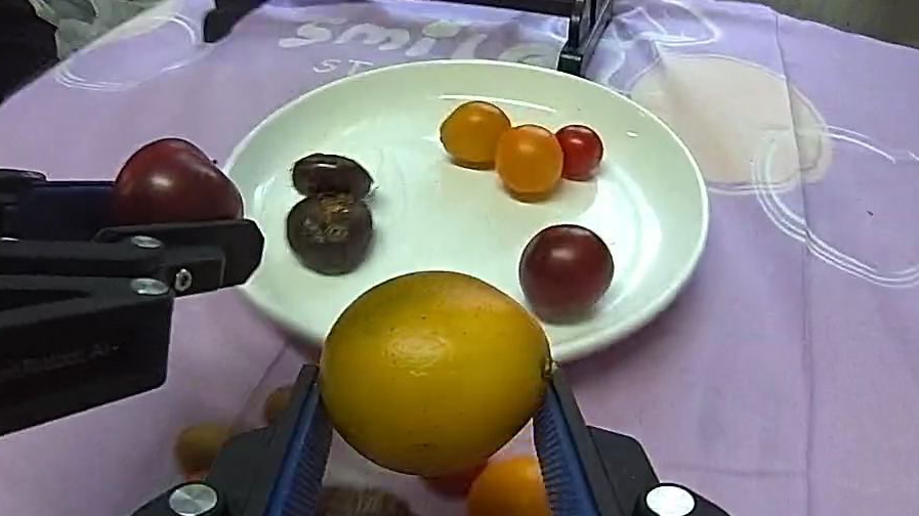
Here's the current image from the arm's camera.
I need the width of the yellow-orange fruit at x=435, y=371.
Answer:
approx. 1.5 inches
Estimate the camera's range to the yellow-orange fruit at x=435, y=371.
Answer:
approx. 4.0 inches
